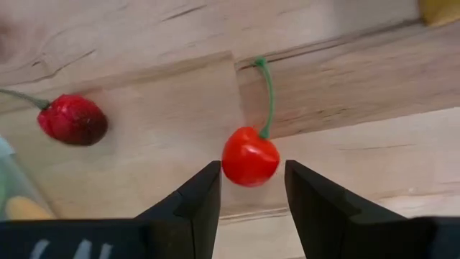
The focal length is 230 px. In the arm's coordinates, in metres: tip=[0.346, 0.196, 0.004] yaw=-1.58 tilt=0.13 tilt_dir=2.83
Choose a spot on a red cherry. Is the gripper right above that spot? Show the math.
Red cherry: at (251, 155)
Spot straight below the gripper: (257, 169)
Offset right in the picture: about -0.003 m
Offset up in the picture: about 0.012 m
Picture right, in the arm's axes = (cos(yaw), sin(yaw)) = (cos(-1.58), sin(-1.58)) = (-0.009, -1.000)
Picture up, in the arm's axes = (-sin(yaw), cos(yaw)) = (1.000, -0.009)
Move = offset right * picture right + offset up * picture up = -0.003 * (-0.009, -1.000) + 0.012 * (1.000, -0.009) = (0.012, 0.003) m
New position = tip + move = (0.346, 0.196) + (0.012, 0.003) = (0.358, 0.199) m
Distance to move = sqrt(0.012^2 + 0.003^2) = 0.012 m
Lined up (within 0.02 m)? 0.012 < 0.02, so yes
